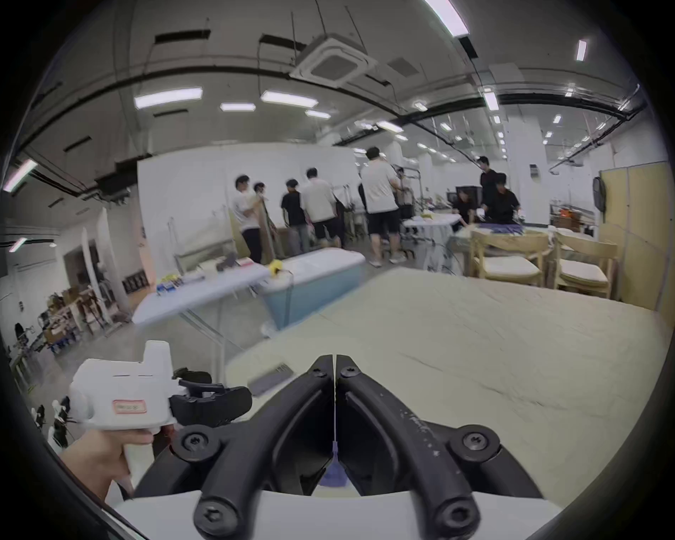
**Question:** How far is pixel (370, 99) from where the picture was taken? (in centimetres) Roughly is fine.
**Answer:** Approx. 388 centimetres

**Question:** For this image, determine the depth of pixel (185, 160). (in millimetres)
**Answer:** Approx. 3246 millimetres

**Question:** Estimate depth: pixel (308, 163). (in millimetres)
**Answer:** Approx. 5302 millimetres

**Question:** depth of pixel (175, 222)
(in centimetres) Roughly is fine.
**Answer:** Approx. 328 centimetres

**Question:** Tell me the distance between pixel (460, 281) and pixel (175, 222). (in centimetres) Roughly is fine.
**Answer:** Approx. 481 centimetres

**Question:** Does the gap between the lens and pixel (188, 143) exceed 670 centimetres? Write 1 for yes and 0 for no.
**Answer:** 0

